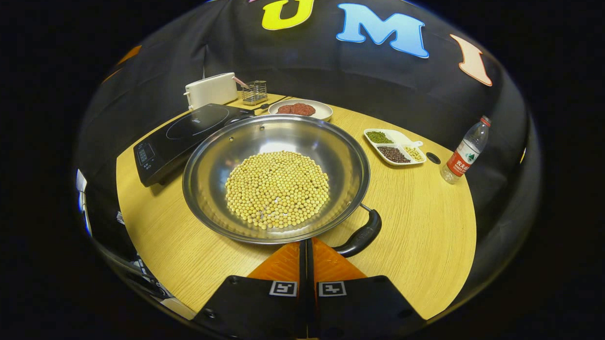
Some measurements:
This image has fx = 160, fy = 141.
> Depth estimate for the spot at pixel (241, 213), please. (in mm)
204 mm
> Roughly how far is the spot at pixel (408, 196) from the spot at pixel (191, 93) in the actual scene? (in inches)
30.5 in
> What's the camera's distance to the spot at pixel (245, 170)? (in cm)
26.0 cm
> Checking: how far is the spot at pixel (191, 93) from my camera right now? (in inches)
16.6 in
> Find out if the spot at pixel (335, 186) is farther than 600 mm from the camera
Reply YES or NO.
NO
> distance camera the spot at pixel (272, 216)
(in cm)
20.6 cm
